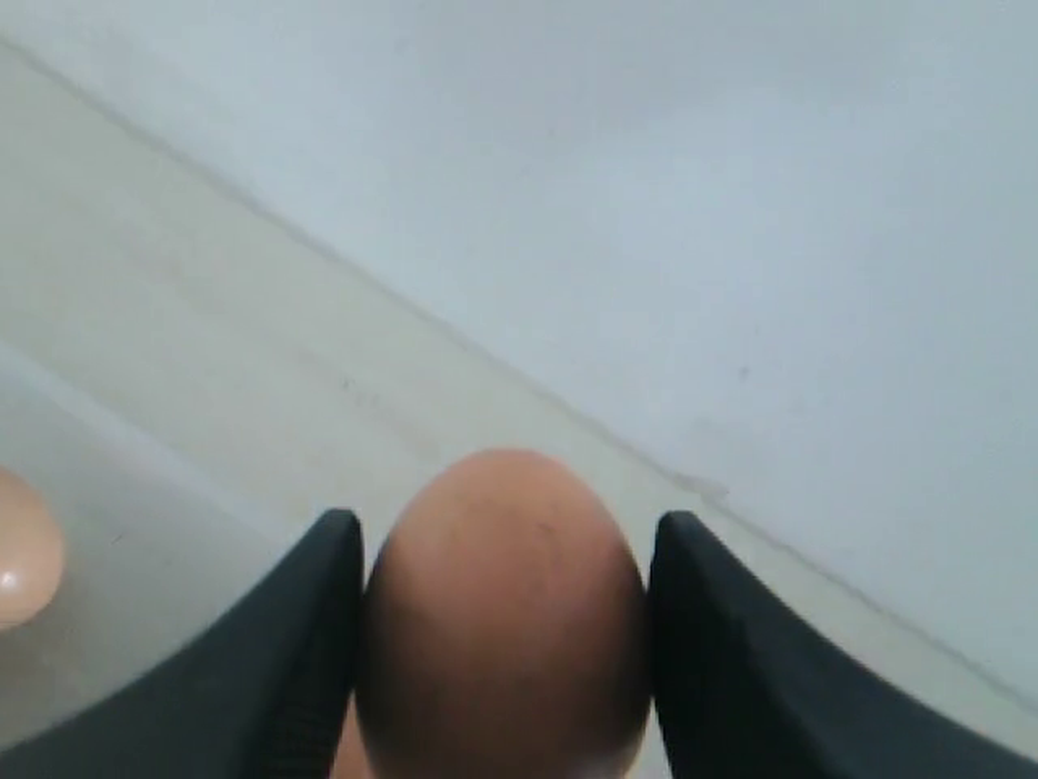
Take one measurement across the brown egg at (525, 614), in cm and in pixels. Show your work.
Physical size ≈ 3.7 cm
Edges: (364, 614), (644, 614)
Size in the image = 644 - 364 = 280 px
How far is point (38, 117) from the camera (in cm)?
39.7
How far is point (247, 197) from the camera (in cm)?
37.6
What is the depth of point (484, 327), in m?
0.343
